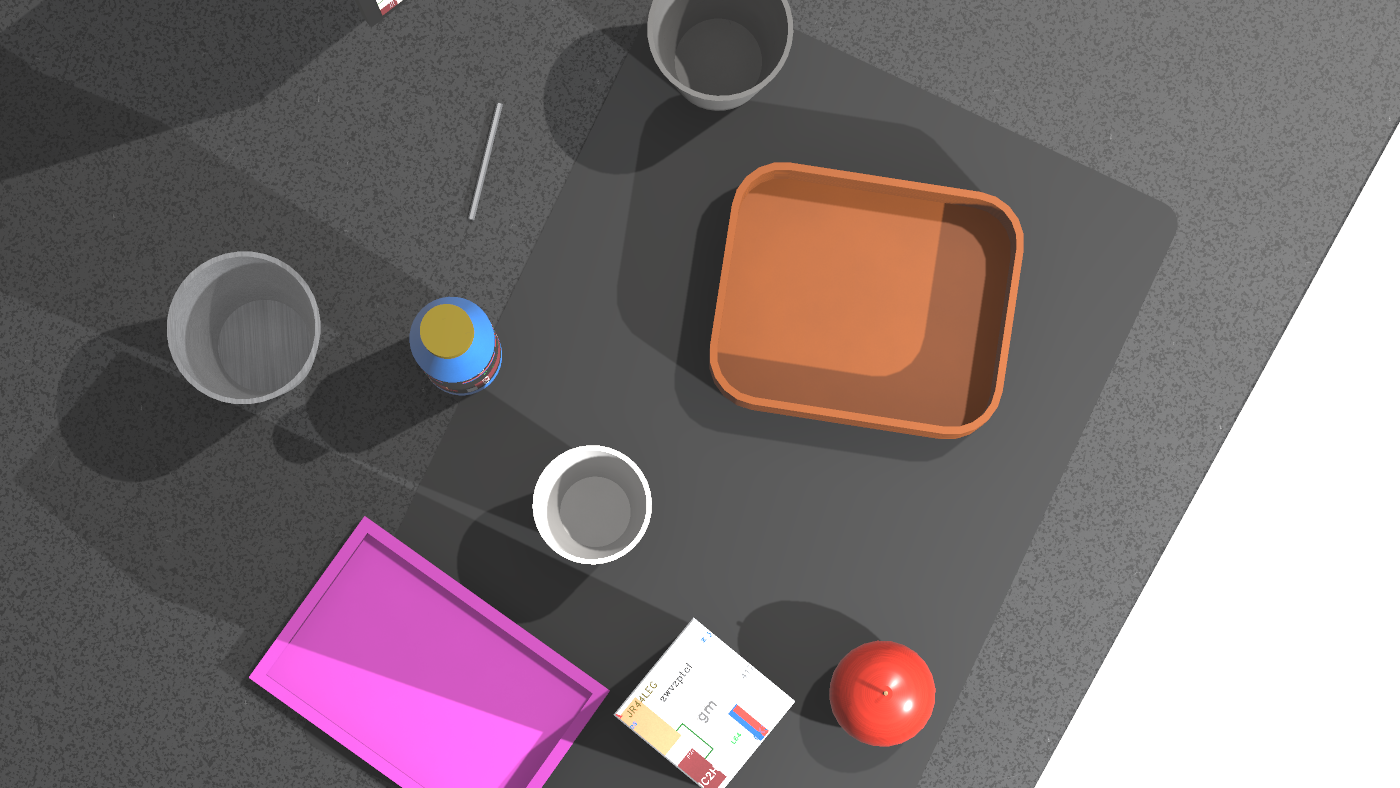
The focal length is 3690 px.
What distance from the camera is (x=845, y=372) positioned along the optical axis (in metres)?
2.226

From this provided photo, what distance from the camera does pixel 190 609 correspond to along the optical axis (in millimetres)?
2216

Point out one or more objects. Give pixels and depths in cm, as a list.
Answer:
- tray (425, 674): 221.0 cm
- box (704, 707): 203.2 cm

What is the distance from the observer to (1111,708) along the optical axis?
9.943ft

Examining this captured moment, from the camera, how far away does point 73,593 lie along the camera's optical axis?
2216 mm

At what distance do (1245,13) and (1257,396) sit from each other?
84.6cm

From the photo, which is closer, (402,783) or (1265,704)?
(402,783)

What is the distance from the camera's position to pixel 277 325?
2.227m

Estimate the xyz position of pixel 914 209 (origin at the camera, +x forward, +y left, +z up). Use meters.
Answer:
(2.235, -0.130, 0.112)

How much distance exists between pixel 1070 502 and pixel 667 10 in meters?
0.382

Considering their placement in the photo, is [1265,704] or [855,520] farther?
[1265,704]

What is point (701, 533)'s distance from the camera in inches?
87.43

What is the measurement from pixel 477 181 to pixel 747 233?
16.6 centimetres

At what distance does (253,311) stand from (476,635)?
0.237 metres

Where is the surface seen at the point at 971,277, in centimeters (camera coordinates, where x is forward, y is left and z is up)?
(223.2, -16.4, 7.0)

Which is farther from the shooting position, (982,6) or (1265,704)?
(1265,704)

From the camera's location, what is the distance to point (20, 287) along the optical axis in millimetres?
2232

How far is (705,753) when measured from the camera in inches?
79.90
